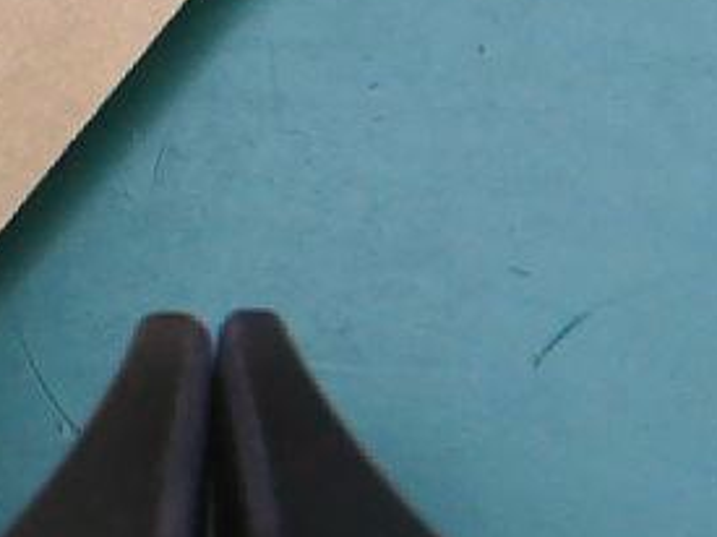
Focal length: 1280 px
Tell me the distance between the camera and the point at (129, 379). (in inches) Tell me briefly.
Looks like 4.1 inches.

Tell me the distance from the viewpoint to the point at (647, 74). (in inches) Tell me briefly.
That's 8.6 inches.

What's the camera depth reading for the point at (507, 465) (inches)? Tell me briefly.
It's 8.2 inches away.

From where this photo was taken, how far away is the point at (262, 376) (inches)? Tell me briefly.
Approximately 4.2 inches.

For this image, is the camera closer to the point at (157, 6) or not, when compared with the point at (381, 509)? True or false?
false

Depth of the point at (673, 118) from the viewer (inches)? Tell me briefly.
It's 8.6 inches away.

